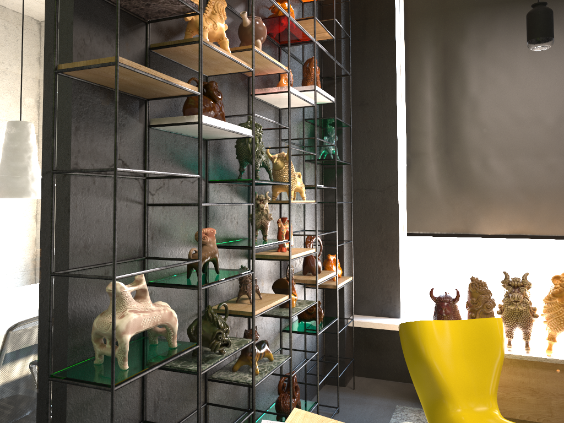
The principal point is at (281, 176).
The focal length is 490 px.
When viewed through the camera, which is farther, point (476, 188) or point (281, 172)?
point (476, 188)

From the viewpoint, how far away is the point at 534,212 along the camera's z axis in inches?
158

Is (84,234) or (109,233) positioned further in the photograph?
(109,233)

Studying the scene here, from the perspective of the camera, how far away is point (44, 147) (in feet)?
5.50

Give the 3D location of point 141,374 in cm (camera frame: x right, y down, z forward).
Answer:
(-46, 65, 161)

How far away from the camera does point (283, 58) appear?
141 inches

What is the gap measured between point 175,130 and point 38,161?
0.68 meters

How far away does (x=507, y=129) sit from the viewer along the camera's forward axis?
4.11 metres

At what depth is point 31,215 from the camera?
5.31ft

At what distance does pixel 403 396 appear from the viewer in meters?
4.03

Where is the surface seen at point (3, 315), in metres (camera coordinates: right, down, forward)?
(-0.87, 0.43, 1.51)

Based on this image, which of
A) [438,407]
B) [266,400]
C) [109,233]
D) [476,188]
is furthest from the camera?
[476,188]

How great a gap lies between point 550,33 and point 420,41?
2071 mm

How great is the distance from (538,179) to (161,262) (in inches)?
128

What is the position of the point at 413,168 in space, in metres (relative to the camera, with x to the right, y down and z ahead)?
(1.19, -0.07, 4.40)

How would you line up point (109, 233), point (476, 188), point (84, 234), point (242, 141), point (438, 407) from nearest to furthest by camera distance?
point (84, 234)
point (109, 233)
point (242, 141)
point (438, 407)
point (476, 188)

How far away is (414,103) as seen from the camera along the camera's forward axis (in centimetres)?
442

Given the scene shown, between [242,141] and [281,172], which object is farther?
[281,172]

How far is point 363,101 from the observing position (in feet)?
15.1

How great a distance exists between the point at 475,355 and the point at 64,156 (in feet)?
8.51

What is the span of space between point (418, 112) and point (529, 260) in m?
1.62

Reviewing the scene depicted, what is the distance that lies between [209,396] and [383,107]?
2995 millimetres

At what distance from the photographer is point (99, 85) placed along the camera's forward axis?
5.98 ft
